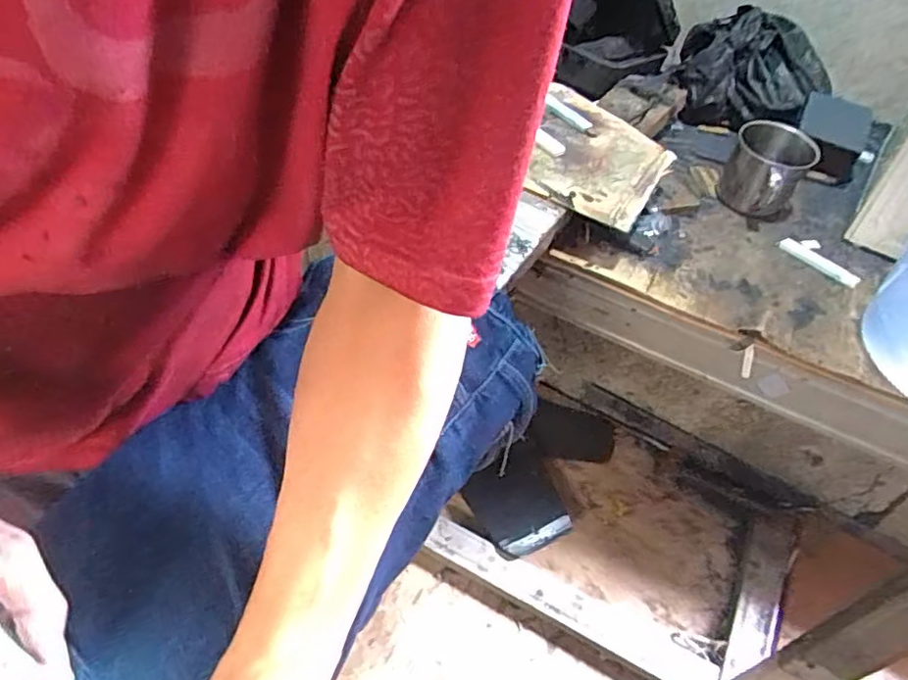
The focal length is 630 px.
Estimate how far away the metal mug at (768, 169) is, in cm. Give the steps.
Edge pixels: (787, 125), (748, 217)
Actual span ≈ 10.8 cm
Apparent span = √((787 − 748)² + (217 − 125)²) = 100 px
Depth = focal length × actual span ÷ apparent span = 630 × 10.8 ÷ 100 = 68.0 cm
